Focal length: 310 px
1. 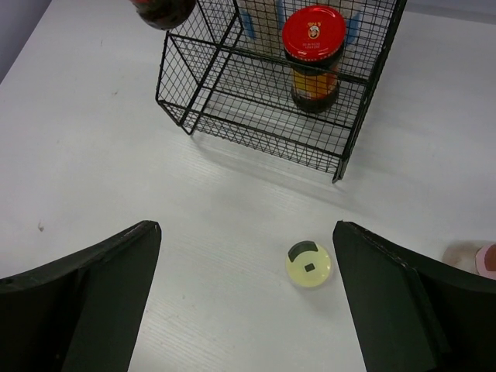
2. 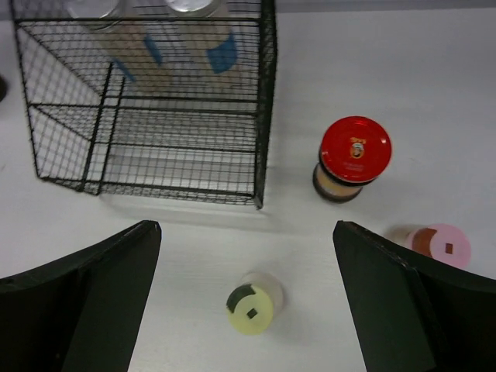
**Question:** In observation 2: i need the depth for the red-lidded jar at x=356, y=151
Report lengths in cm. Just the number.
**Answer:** 29

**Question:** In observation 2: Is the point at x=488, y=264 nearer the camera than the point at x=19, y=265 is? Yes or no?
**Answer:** yes

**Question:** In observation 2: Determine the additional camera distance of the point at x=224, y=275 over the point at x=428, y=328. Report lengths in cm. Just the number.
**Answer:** 34

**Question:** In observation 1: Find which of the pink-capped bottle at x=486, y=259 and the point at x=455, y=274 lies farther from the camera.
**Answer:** pink-capped bottle at x=486, y=259

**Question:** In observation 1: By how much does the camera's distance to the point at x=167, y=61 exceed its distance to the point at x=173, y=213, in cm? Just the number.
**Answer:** 9

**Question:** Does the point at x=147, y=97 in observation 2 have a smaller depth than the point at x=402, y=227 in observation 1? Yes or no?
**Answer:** no

